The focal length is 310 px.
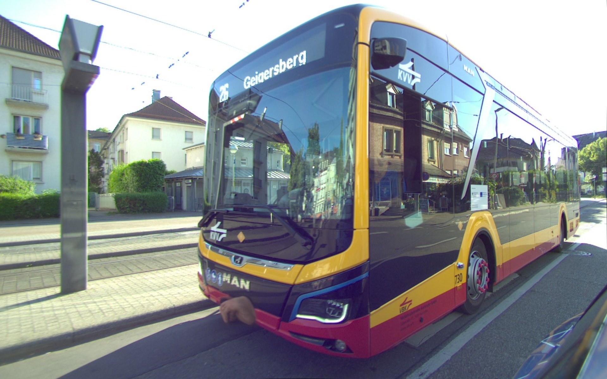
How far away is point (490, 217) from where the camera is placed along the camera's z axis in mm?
4135

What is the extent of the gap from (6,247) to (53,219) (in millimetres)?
9907

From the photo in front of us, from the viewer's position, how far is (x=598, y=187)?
6768 cm

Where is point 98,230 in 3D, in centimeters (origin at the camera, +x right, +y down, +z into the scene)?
(-789, 168, 1235)

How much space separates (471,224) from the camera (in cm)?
366

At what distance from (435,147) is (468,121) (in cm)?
321

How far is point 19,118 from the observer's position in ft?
67.5

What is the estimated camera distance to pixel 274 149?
4.84 metres

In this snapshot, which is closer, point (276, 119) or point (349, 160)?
point (349, 160)

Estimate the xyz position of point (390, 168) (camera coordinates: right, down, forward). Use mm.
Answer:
(1024, -188, 3510)

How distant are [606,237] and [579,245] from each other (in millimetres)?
2826

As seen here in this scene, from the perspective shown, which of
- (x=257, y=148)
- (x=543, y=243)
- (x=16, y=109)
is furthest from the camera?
(x=16, y=109)

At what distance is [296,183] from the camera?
11.8ft

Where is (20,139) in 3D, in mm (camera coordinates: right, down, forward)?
(-17457, -2776, 19634)

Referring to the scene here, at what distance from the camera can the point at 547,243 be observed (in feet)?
21.0

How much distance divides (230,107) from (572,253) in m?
8.61

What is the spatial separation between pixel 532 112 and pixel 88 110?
297 inches

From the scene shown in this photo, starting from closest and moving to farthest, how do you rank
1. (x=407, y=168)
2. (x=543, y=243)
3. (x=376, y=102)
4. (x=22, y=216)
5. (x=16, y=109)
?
(x=376, y=102)
(x=407, y=168)
(x=543, y=243)
(x=22, y=216)
(x=16, y=109)

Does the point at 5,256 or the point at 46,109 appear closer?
the point at 5,256

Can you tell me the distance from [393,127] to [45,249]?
30.9 ft

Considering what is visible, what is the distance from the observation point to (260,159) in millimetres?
4636

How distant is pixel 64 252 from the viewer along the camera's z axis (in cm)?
731
